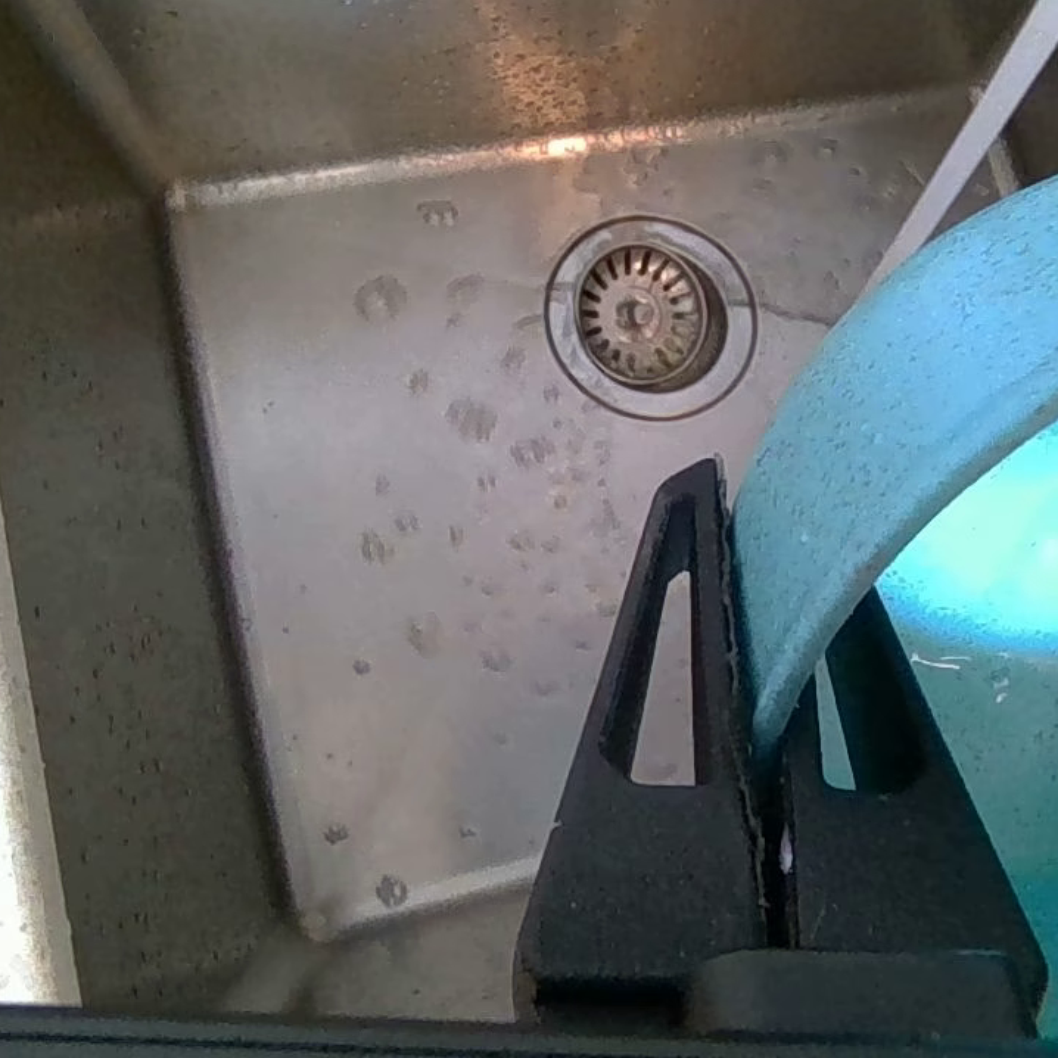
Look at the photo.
**Question:** I'm wondering whether the drain strainer at (652, 296) is less wide than 50 millimeters.
**Answer:** No

